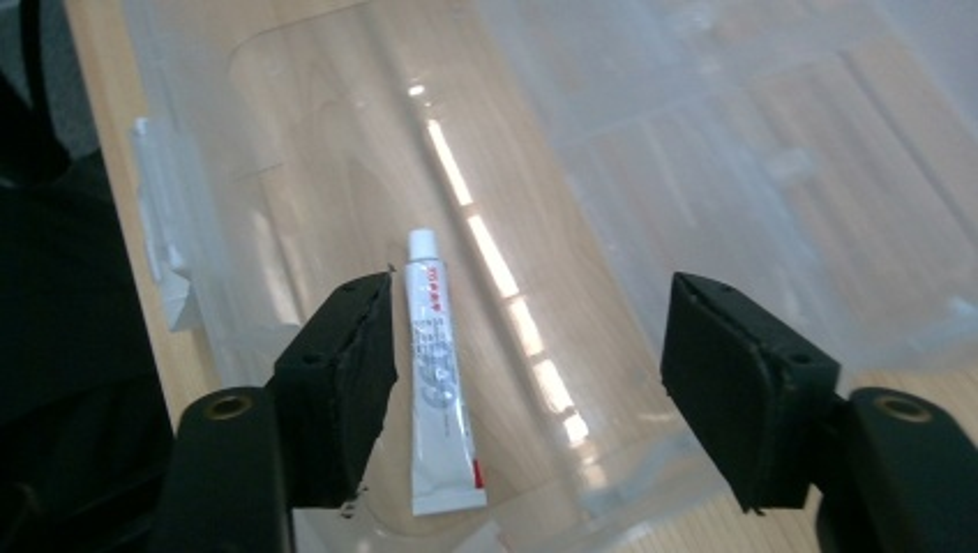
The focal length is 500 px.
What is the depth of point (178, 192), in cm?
16.8
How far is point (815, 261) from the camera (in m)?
0.279
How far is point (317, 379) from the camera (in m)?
0.069
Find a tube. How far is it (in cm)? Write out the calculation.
Location: (434, 381)
Opposite edges: (440, 258), (448, 509)
Apparent size = √((448 - 440)² + (509 - 258)²) = 251 px
Real size ≈ 12.2 cm
Depth = focal length · real size / apparent size = 500 · 12.2 / 251 = 24.3 cm
